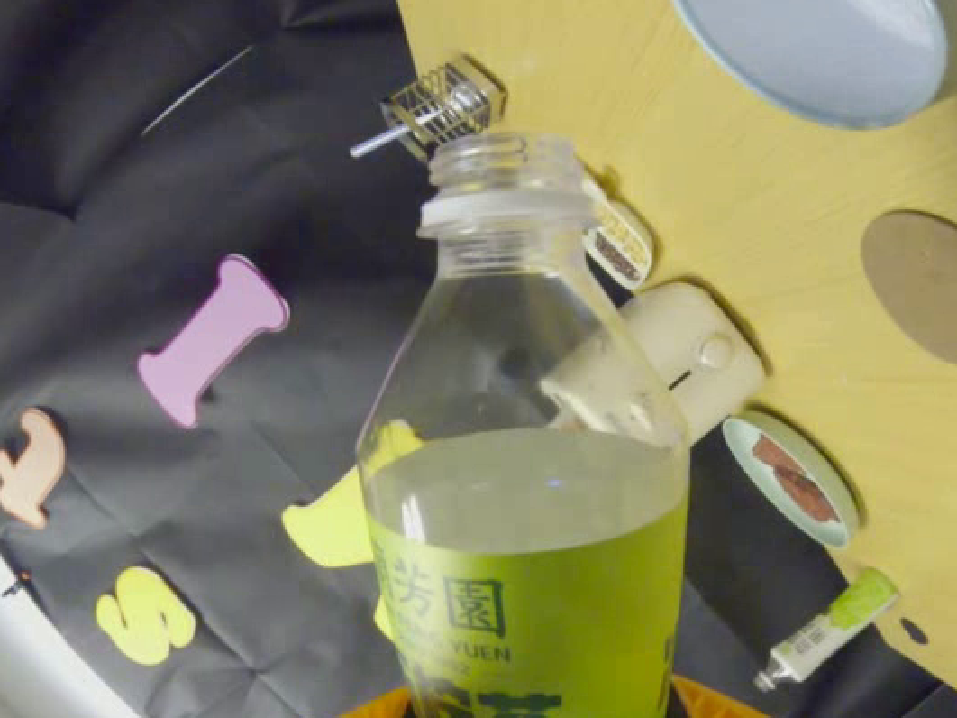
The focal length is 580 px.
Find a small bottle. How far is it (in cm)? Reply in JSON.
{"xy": [525, 451], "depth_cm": 8.7}
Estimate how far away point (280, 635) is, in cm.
88.6
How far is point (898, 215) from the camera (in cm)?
24.3
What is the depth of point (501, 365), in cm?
9.0
